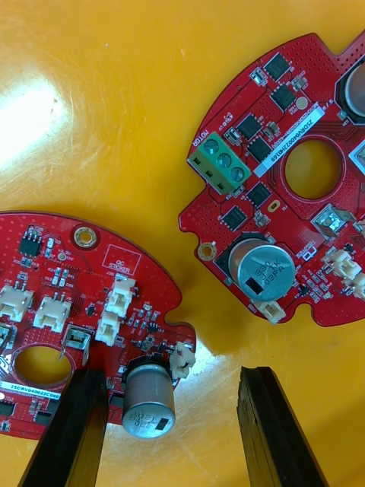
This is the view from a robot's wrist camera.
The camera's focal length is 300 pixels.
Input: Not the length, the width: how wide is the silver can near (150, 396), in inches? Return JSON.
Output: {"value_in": 0.6}
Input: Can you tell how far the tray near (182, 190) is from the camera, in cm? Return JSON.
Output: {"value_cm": 9.7}
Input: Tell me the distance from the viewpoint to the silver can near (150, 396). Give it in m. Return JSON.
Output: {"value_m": 0.088}
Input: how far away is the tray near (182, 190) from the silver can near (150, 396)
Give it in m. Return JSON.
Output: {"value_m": 0.063}
